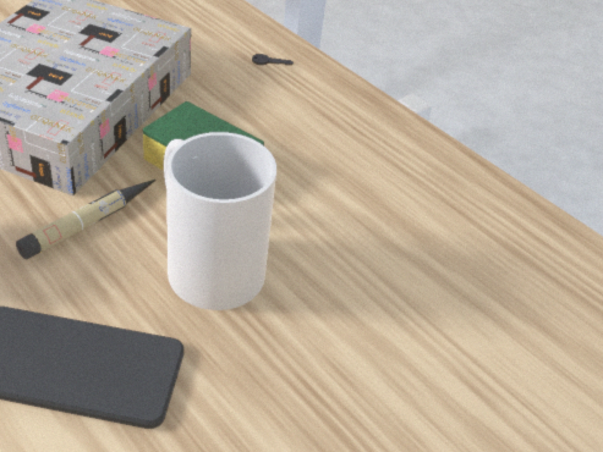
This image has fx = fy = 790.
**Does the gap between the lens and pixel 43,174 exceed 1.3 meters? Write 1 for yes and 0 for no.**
0

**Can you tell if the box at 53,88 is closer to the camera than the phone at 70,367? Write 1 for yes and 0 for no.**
0

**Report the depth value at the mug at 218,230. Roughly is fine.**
0.54 meters

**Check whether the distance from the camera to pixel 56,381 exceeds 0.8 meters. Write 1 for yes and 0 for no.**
0

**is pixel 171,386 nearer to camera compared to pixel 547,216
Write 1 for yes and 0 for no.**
1

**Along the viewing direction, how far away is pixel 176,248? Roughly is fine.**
0.57 meters

